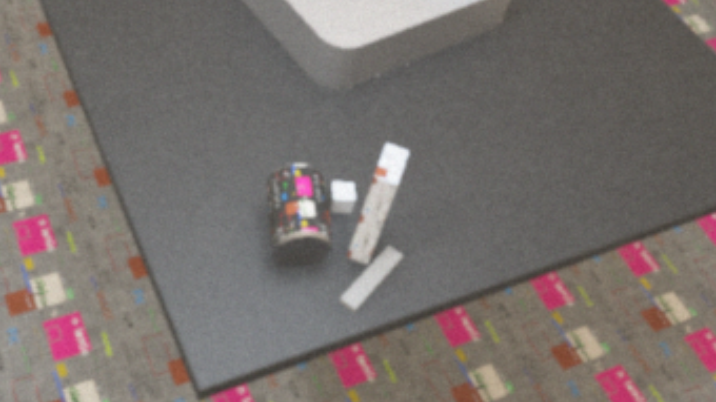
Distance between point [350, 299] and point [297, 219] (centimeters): 11.9
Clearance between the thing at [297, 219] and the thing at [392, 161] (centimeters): 2.6
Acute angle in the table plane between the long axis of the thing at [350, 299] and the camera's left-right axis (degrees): 54
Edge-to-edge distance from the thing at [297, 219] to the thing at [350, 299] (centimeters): 4.8
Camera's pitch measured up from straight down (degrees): 39
